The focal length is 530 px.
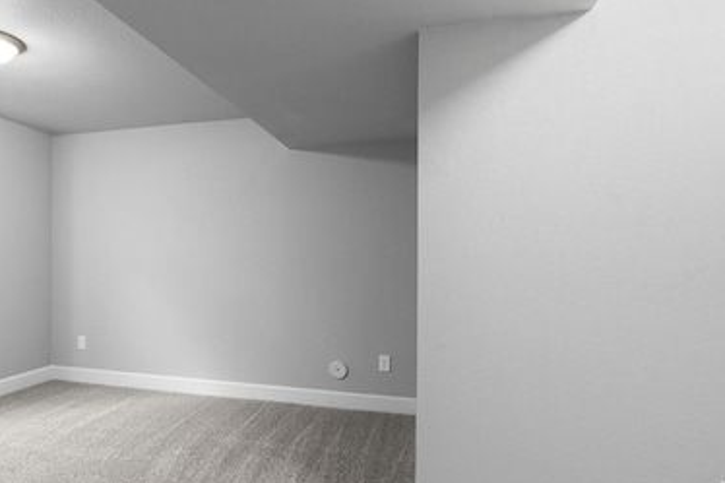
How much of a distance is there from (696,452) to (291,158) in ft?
10.6

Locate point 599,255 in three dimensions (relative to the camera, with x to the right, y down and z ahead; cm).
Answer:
(79, 5, 198)

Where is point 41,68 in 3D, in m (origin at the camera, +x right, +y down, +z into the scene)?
(-1.95, -1.05, 2.97)

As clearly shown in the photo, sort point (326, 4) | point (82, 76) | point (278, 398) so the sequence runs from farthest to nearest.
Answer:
point (278, 398)
point (82, 76)
point (326, 4)

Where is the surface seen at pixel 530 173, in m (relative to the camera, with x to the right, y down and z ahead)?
(0.57, -0.24, 2.03)

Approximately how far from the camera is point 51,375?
4.44 metres

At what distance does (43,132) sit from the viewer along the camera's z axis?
447 centimetres

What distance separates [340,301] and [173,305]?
4.82ft

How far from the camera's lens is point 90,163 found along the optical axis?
451 centimetres

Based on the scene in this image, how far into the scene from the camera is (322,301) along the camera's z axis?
13.8 ft

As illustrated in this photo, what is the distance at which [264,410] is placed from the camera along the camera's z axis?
3.90 m

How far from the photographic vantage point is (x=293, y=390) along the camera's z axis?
13.7ft

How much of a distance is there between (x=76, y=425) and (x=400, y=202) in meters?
2.83

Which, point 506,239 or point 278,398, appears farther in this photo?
point 278,398

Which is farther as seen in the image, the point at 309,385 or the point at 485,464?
the point at 309,385

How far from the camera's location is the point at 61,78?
3.15m

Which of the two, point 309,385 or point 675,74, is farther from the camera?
point 309,385

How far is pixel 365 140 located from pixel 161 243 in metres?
1.95

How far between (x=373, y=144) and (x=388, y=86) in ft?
4.54

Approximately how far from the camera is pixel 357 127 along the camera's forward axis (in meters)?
3.66

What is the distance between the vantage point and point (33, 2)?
2.21 meters

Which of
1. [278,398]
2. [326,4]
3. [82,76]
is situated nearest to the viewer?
[326,4]

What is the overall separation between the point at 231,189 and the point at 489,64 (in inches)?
109
